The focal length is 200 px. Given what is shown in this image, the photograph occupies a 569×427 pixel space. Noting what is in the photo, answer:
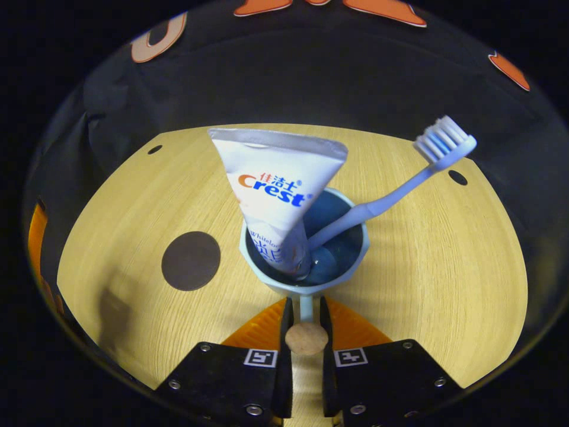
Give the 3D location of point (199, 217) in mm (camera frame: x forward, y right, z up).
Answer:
(248, -119, -6)

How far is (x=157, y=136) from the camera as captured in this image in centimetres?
57.8

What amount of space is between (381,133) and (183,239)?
0.487m

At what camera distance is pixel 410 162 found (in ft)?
1.007

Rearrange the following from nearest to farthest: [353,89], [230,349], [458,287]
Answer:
[230,349] < [458,287] < [353,89]

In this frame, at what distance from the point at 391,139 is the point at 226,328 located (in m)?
0.506

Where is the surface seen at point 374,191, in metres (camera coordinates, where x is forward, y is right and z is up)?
(0.261, 0.134, 0.038)

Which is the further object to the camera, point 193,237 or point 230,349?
point 193,237

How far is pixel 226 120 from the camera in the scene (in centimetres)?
49.3

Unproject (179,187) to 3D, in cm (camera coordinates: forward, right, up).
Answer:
(30.2, -18.8, 5.3)

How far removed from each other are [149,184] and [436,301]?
0.530m

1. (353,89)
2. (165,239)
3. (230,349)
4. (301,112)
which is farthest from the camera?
(301,112)

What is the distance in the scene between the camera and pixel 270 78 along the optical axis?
33.7 centimetres

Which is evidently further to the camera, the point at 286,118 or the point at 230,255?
the point at 286,118

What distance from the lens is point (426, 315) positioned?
5.14 inches

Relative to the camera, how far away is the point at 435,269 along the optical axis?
162mm

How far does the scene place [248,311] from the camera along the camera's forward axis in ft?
0.527

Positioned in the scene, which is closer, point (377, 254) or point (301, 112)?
point (377, 254)

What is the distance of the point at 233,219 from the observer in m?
0.238

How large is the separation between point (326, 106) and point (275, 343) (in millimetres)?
481

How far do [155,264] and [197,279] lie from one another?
0.076m

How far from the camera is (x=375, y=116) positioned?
1.166ft

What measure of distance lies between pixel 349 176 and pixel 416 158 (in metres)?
0.184
